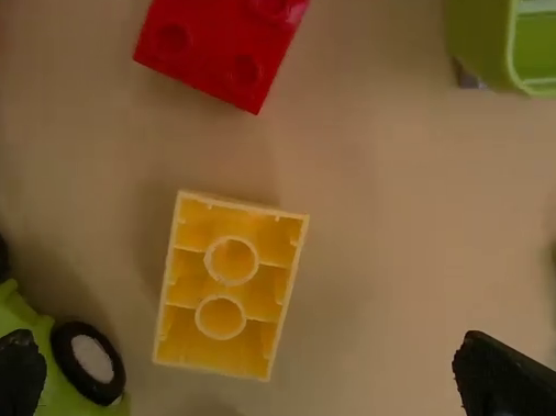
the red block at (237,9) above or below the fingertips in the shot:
Above.
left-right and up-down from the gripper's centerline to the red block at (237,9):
Left by 0 cm, up by 7 cm.
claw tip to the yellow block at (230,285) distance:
2 cm.
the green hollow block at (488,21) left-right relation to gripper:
Right.
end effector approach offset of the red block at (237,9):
3 cm.
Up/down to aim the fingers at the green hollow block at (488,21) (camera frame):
Up.
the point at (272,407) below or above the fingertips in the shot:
Below.
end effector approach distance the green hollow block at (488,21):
3 cm.
